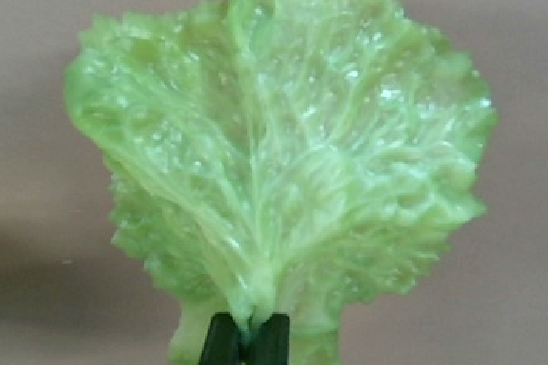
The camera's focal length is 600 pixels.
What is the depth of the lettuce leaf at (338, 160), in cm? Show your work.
True size ≈ 11.2 cm
Edge pixels: (113, 241), (492, 105)
Size in the image = √((492 − 113)² + (241 − 105)²) = 403 px
Depth = focal length × true size / size in the image = 600 × 11.2 / 403 = 16.7 cm
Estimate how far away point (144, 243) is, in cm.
16.6
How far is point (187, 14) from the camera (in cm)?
15.8
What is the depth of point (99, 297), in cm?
26.2
